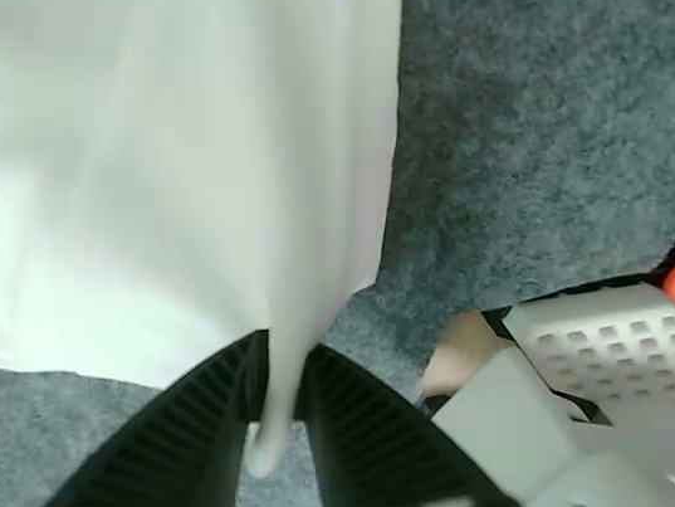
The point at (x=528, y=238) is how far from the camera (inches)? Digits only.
7.5
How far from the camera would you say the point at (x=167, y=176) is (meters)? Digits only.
0.155
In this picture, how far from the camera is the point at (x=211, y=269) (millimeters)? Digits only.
167
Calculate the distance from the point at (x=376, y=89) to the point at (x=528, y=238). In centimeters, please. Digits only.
7.5
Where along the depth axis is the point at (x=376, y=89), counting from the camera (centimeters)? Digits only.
15.6
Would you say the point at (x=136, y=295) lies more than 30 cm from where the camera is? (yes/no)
no
